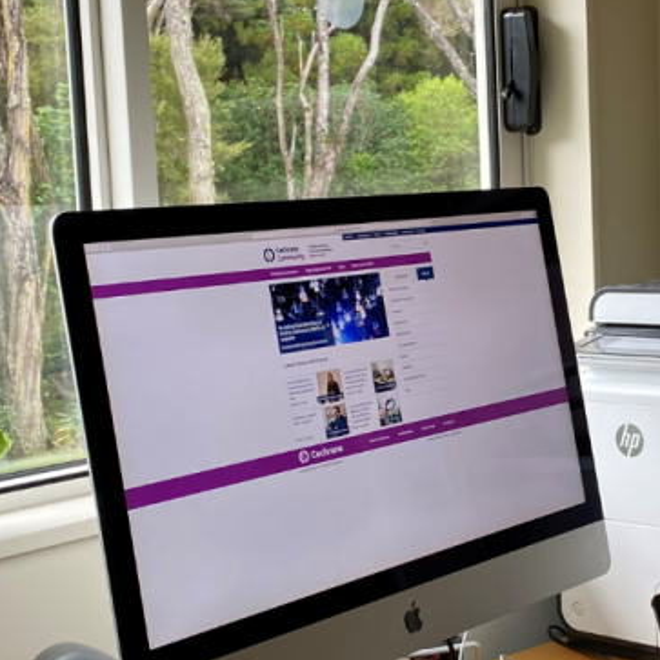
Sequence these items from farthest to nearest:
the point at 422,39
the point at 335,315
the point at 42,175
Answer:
the point at 422,39 → the point at 42,175 → the point at 335,315

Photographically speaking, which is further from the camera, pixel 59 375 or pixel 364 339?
pixel 59 375

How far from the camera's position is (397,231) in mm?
1258

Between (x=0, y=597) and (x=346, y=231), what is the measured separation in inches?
18.5

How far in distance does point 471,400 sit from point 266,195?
0.48 meters

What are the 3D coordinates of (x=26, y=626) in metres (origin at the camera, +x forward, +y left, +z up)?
(1.34, 0.29, -0.28)

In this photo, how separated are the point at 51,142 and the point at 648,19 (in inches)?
37.9

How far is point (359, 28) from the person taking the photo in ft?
5.80

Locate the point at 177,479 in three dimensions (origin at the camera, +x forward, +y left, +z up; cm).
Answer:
(106, 11, -11)

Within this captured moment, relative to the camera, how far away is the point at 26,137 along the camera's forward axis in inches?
56.8

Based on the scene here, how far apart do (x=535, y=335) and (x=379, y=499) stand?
27cm

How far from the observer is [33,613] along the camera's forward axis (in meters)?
1.34

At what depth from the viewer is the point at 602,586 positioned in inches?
64.1

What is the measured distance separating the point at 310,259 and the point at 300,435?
15cm

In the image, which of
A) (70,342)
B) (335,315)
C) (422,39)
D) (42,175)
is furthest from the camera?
(422,39)

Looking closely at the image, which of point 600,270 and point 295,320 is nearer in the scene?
point 295,320

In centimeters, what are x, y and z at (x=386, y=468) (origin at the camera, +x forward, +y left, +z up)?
(121, -5, -12)

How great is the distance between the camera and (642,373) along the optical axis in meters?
1.58

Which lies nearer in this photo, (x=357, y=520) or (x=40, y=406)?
(x=357, y=520)

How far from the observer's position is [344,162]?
1.76m

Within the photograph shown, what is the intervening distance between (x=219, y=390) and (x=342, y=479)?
15 cm

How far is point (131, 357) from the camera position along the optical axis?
3.44 feet

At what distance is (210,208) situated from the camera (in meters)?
1.12
